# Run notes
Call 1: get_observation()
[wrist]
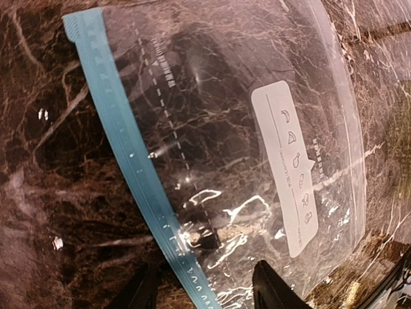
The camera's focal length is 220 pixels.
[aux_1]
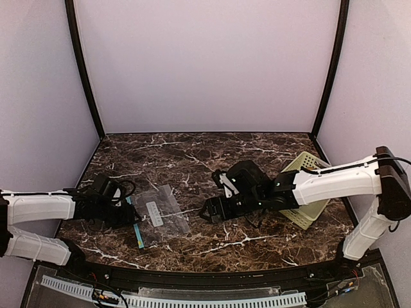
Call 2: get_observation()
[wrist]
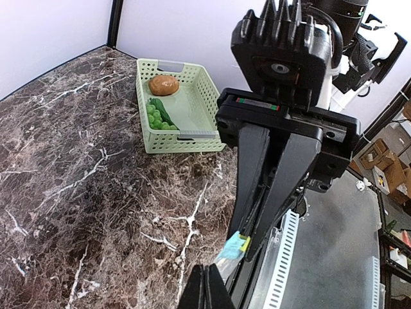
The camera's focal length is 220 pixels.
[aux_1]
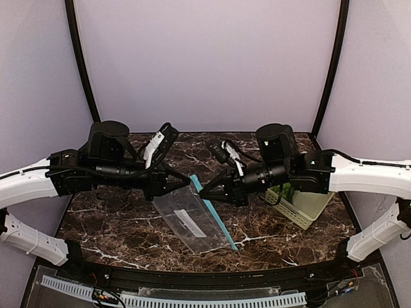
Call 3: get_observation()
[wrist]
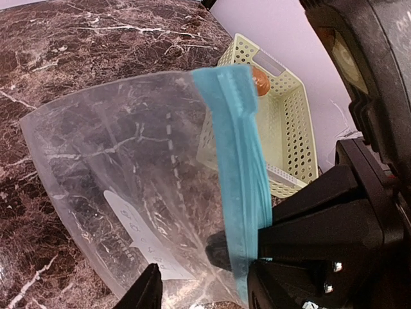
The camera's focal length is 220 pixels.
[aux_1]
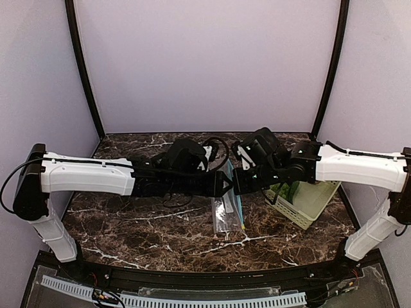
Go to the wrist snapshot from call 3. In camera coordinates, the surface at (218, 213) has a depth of 300 mm.
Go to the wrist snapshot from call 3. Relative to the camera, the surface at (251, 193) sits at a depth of 73 mm.
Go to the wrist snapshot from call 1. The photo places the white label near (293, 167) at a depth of 125 mm.
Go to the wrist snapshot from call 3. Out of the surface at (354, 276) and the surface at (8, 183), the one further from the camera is the surface at (8, 183).
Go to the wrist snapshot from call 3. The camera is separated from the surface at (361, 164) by 83 mm.
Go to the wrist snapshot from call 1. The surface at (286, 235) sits 129 mm from the camera.
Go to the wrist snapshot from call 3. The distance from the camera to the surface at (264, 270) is 79 mm.
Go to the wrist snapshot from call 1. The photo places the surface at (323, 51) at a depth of 134 mm.
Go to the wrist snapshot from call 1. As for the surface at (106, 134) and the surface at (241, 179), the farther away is the surface at (241, 179).
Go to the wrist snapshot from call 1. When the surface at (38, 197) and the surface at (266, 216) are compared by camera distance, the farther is the surface at (266, 216).
